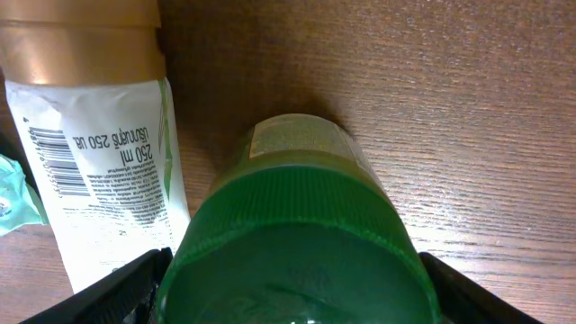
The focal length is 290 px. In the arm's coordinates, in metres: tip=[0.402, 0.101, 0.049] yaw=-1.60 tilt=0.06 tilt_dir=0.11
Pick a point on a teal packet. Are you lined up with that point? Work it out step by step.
Teal packet: at (22, 211)
Spot straight below the gripper: (286, 189)
Gap right in the picture: about -0.126 m
Gap up in the picture: about -0.008 m
Picture right, in the arm's axes = (cos(yaw), sin(yaw)) = (cos(-1.60), sin(-1.60)) = (-0.029, -1.000)
Picture up, in the arm's axes = (-sin(yaw), cos(yaw)) = (1.000, -0.029)
Move = gap right * picture right + gap up * picture up = -0.126 * (-0.029, -1.000) + (-0.008) * (1.000, -0.029) = (-0.004, 0.126) m
New position = tip + move = (0.402, 0.101) + (-0.004, 0.126) = (0.398, 0.227) m
Distance to move = sqrt((-0.004)^2 + 0.126^2) = 0.126 m
Lined up (within 0.02 m)? 0.126 >= 0.02, so no
